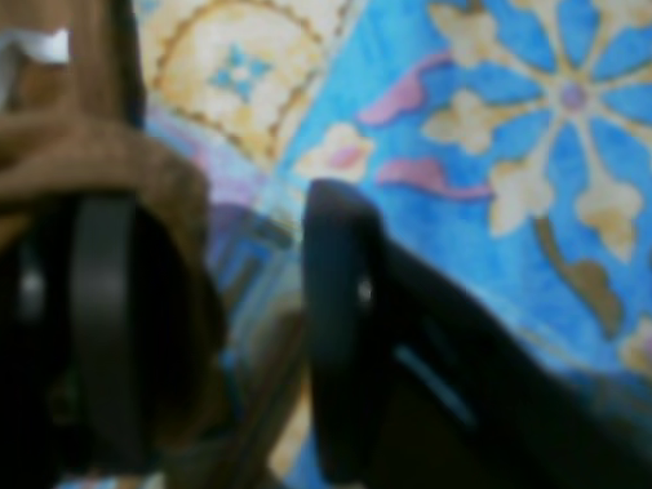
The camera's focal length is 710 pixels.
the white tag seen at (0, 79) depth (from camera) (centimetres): 12.8
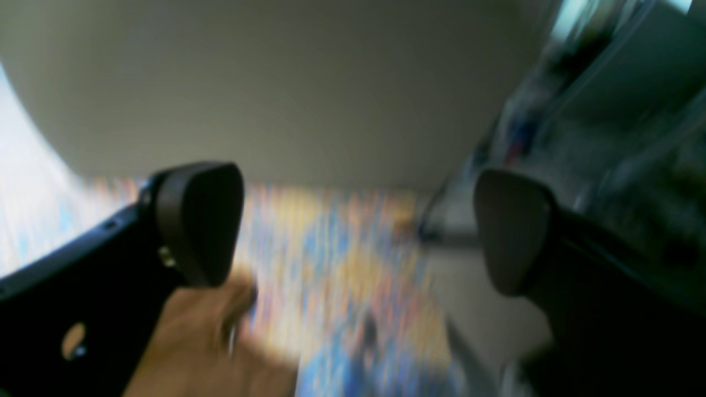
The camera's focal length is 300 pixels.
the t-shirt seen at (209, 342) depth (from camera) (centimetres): 45.8
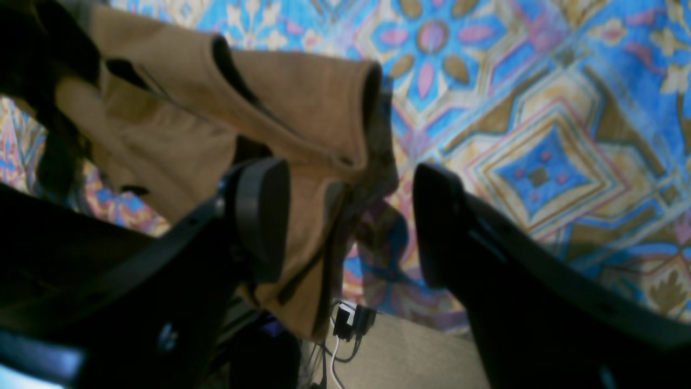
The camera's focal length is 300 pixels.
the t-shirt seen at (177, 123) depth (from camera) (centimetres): 18.3
